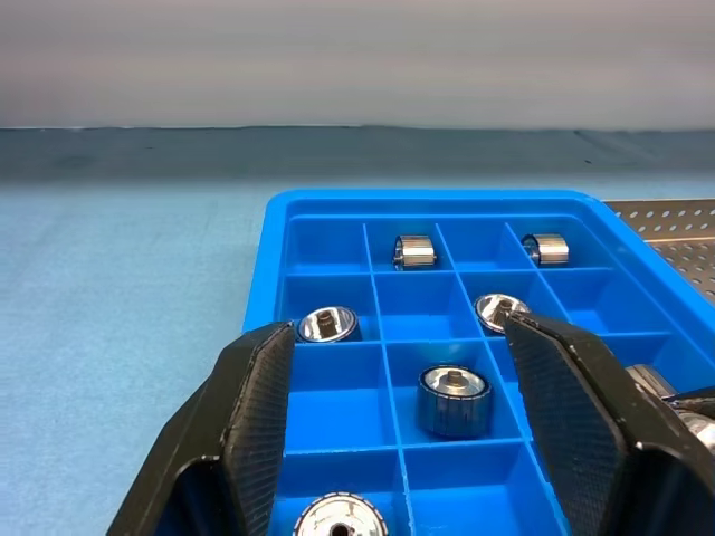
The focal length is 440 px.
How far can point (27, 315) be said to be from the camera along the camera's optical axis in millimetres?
279

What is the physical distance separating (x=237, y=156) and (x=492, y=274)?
0.32 meters

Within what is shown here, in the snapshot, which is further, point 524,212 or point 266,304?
point 524,212

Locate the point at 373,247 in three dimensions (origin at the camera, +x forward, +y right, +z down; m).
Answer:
(0.305, 0.011, -0.017)

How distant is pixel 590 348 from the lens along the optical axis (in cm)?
7.6

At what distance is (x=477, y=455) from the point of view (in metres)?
0.18

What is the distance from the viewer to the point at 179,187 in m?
0.42

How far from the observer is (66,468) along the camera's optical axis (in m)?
0.20

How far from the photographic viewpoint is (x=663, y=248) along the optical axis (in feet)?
1.16

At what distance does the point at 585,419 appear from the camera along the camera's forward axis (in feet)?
0.23

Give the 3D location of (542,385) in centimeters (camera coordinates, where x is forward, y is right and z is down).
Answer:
(8.5, 3.6, 2.2)

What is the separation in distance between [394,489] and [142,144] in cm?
47.0

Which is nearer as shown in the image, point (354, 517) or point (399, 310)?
point (354, 517)

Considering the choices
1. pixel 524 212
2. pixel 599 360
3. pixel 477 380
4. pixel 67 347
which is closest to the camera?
pixel 599 360

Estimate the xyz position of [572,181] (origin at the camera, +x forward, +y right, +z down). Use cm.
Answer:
(45.6, 22.4, -9.5)

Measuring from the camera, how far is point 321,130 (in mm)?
537

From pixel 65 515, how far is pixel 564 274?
0.28 meters

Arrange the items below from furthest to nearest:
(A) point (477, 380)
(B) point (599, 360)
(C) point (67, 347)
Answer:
1. (C) point (67, 347)
2. (A) point (477, 380)
3. (B) point (599, 360)

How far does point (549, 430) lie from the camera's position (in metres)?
0.08

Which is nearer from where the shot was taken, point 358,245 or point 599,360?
point 599,360

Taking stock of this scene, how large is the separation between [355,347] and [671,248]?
297mm

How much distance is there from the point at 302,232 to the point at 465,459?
0.569ft

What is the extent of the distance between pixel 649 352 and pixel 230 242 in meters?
0.29
